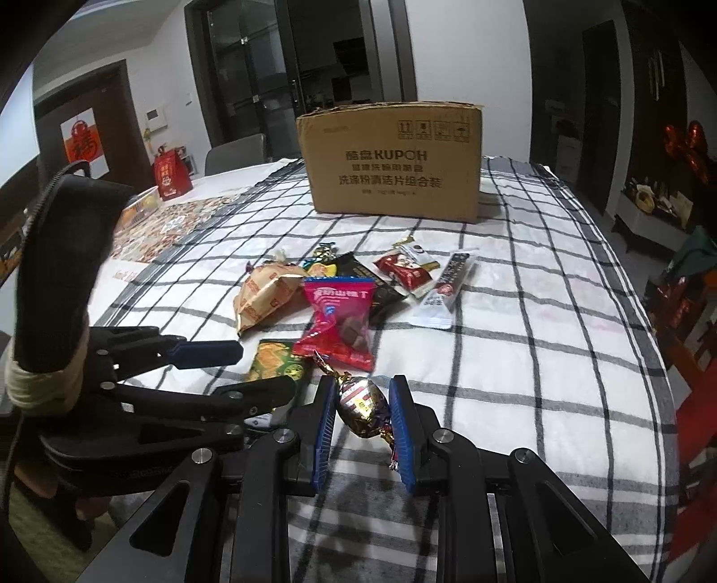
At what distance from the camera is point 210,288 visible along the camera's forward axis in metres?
0.298

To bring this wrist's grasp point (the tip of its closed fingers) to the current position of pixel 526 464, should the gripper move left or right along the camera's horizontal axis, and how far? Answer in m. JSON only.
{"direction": "right", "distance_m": 0.043}

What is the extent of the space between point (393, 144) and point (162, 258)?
420 millimetres

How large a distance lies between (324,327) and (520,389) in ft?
0.483

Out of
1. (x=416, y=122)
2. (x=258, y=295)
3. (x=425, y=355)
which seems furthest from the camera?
(x=416, y=122)

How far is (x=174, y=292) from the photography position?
307 millimetres

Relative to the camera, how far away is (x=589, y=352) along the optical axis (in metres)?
0.168

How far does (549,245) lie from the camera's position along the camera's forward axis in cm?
27.8

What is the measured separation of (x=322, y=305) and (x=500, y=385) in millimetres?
142

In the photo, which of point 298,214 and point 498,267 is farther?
point 298,214

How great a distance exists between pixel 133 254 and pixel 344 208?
52.2cm

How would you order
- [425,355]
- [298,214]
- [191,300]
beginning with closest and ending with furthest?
[425,355], [191,300], [298,214]

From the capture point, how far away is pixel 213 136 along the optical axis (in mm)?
1600

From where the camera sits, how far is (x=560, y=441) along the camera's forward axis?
12.8 centimetres

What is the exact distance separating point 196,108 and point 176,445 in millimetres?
2421

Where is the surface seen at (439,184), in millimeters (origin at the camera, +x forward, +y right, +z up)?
(303, 93, 151)

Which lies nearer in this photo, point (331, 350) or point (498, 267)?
point (331, 350)

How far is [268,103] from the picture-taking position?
1419 mm

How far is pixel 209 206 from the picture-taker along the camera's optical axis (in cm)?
57.1

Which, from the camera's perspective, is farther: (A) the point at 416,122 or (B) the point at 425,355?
(A) the point at 416,122

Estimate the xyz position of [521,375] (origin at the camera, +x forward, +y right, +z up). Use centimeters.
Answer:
(16.9, 11.3, -4.7)

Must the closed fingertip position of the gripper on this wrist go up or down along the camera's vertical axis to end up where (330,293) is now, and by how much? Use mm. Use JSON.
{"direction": "up", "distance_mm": 49}

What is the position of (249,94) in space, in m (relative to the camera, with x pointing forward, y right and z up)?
(1.388, -0.796, 1.507)

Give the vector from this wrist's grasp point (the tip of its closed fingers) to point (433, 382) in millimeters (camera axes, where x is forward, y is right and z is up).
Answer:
(49, 47, -13)

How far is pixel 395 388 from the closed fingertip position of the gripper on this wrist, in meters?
0.026

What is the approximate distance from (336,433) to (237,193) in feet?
2.105

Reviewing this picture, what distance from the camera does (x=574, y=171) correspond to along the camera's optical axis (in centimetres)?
228.5
